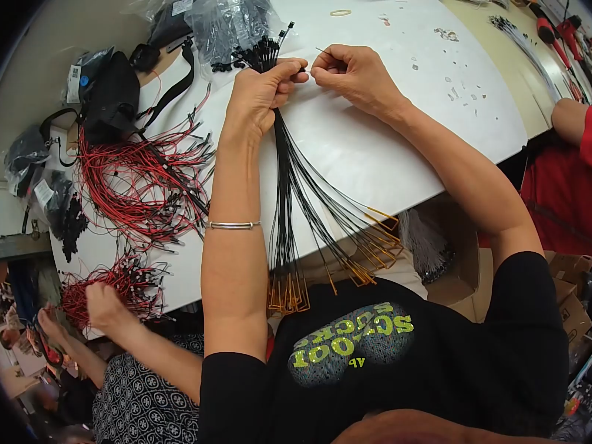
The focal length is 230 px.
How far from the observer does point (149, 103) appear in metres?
0.311

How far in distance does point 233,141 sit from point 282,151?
0.245 feet

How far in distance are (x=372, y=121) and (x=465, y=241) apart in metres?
0.916

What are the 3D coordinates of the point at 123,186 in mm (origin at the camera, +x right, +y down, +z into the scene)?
(-316, -65, 325)

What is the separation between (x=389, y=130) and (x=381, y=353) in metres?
0.272

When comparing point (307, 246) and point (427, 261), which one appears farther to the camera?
point (427, 261)

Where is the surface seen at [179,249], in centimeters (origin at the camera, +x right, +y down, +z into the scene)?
(-17.7, 4.1, 31.1)

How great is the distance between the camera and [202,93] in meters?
0.300

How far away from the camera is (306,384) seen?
19.2 centimetres

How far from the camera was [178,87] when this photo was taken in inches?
11.07

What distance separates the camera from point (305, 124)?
27.9 centimetres

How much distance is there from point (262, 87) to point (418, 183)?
0.723 feet

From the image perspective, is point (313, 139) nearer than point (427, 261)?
Yes

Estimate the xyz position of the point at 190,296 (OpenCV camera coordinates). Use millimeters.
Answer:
(-168, 115, 317)

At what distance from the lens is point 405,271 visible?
0.460m

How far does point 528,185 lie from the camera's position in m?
0.360

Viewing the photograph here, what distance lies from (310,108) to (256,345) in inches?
11.84

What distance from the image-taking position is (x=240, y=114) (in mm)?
212

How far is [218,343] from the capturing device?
217 mm

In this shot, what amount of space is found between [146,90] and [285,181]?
13.80 inches
